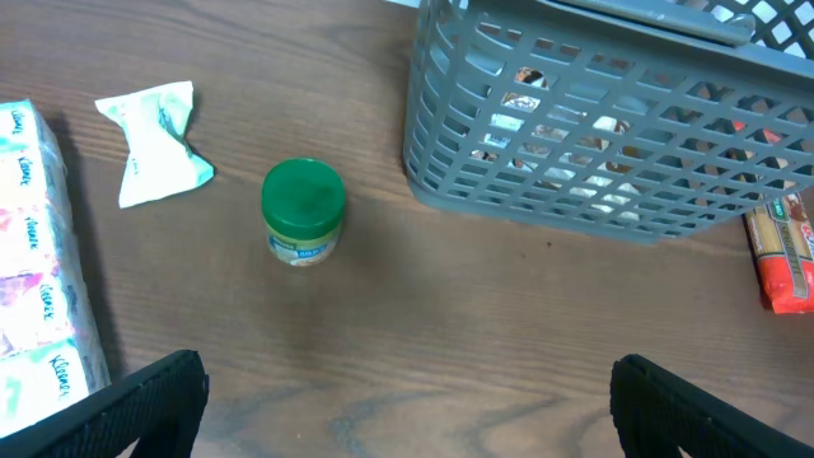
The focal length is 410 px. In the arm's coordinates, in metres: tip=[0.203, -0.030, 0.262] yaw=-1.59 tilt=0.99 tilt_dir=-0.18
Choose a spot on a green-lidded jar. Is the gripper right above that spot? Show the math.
Green-lidded jar: pixel (303, 188)
Going straight down, the gripper lands at: (322, 433)
Error right in the picture ≈ -0.040 m
Error up in the picture ≈ 0.172 m
Picture right, in the arm's axes = (cos(yaw), sin(yaw)) = (cos(-1.59), sin(-1.59)) = (-0.019, -1.000)
Picture up, in the arm's axes = (-sin(yaw), cos(yaw)) = (1.000, -0.019)
Move = error right × picture right + error up × picture up = -0.040 × (-0.019, -1.000) + 0.172 × (1.000, -0.019) = (0.173, 0.037) m
New position = tip + move = (0.203, -0.030) + (0.173, 0.037) = (0.376, 0.007) m
Distance to move = √(0.173² + 0.037²) = 0.177 m
Lined up (within 0.02 m)? 0.177 ≥ 0.02, so no
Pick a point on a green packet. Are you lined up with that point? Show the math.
Green packet: pixel (165, 169)
Going straight down, the gripper lands at: (322, 433)
Error right in the picture ≈ -0.163 m
Error up in the picture ≈ 0.205 m
Picture right, in the arm's axes = (cos(yaw), sin(yaw)) = (cos(-1.59), sin(-1.59)) = (-0.019, -1.000)
Picture up, in the arm's axes = (-sin(yaw), cos(yaw)) = (1.000, -0.019)
Move = error right × picture right + error up × picture up = -0.163 × (-0.019, -1.000) + 0.205 × (1.000, -0.019) = (0.208, 0.159) m
New position = tip + move = (0.203, -0.030) + (0.208, 0.159) = (0.411, 0.129) m
Distance to move = √(0.208² + 0.159²) = 0.262 m
Lined up (within 0.02 m)? 0.262 ≥ 0.02, so no
